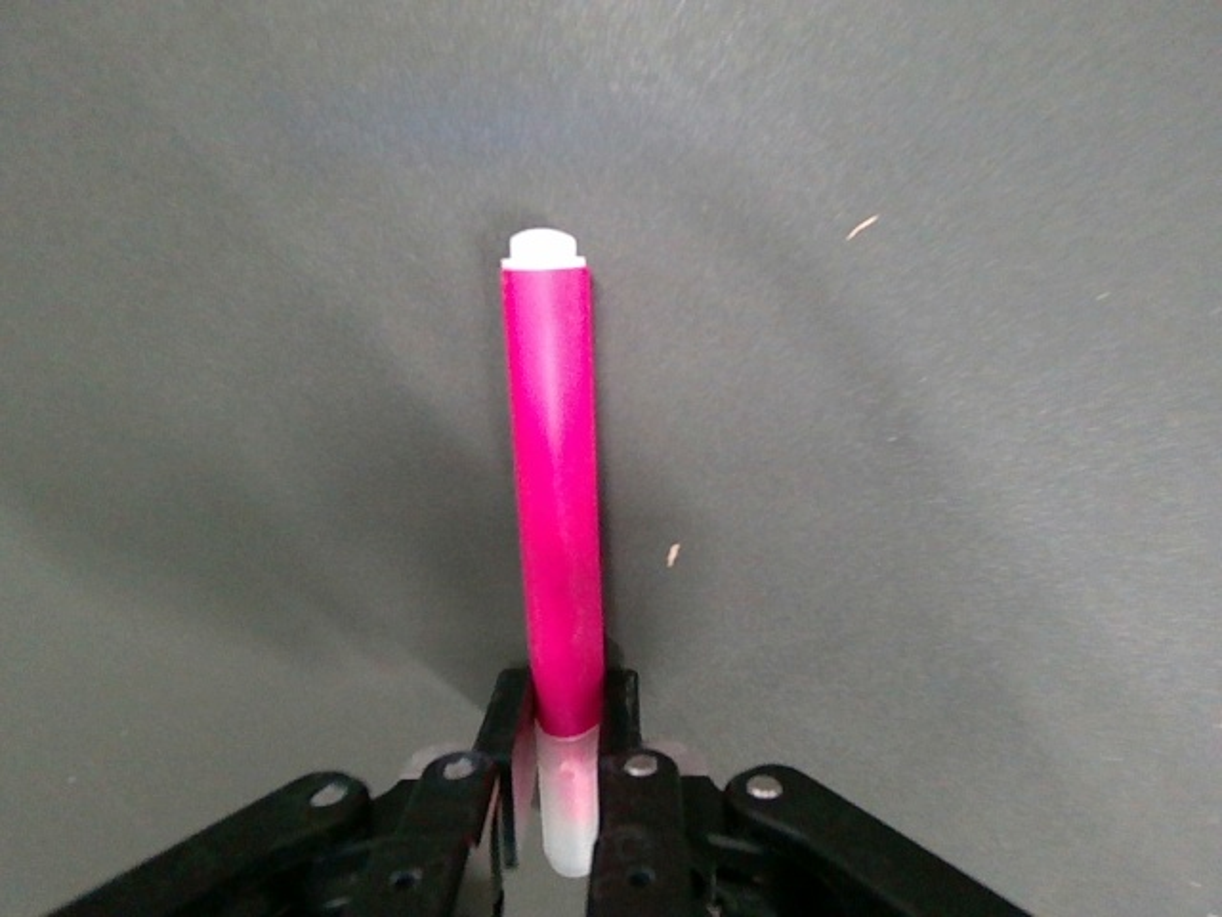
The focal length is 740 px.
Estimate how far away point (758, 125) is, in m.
0.126
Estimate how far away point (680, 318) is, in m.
0.136
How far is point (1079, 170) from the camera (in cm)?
12.3
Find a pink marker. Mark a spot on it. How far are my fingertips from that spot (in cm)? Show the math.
Where the fingertips would meet: pixel (570, 746), depth: about 16.4 cm
Pink marker: pixel (554, 535), depth: about 13.6 cm
Forward = object depth - fingertip depth = 13.6 - 16.4 = -2.8 cm
Right of the fingertips: about -0.1 cm
Down from the fingertips: about -5.0 cm
Straight-line distance = sqrt(forward^2 + right^2 + down^2) = sqrt((-2.8)^2 + (-0.1)^2 + (-5.0)^2) = 5.7 cm
